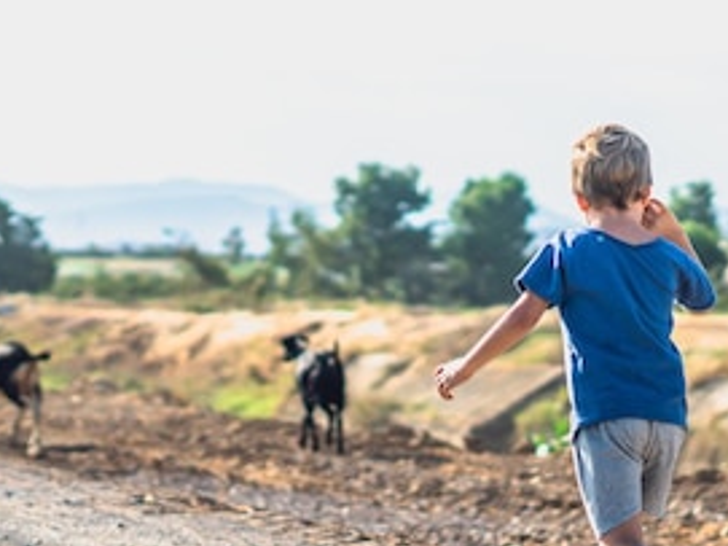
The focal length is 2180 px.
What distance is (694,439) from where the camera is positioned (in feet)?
103

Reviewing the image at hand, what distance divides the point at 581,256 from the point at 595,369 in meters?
0.44

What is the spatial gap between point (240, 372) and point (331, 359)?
17778 mm

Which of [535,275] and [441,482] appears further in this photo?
[441,482]

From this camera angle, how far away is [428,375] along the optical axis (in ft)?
133

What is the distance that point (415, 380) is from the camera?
4016cm

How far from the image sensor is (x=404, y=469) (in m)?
27.4

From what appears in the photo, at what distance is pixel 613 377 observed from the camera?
842 cm

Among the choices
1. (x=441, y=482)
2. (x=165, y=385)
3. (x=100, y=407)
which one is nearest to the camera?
(x=441, y=482)

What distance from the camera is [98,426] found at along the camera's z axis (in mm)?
33234

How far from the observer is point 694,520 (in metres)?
21.9

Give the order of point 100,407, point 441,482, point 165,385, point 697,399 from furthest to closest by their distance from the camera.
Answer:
point 165,385 > point 100,407 > point 697,399 > point 441,482

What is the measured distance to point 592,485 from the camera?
844cm

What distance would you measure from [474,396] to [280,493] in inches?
568

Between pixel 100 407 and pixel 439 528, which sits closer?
pixel 439 528

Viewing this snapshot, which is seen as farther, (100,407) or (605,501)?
(100,407)

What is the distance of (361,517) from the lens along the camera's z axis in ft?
67.3

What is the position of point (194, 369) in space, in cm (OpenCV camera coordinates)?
(-387, 222, 5060)

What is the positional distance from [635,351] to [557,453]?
22323mm

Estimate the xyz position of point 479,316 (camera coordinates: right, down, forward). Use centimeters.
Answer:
(240, 89, 4529)

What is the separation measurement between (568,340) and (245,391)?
36.6 meters

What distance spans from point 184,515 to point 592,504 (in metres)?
8.67

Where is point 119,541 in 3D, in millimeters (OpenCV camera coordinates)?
(-1598, 1763, 14473)
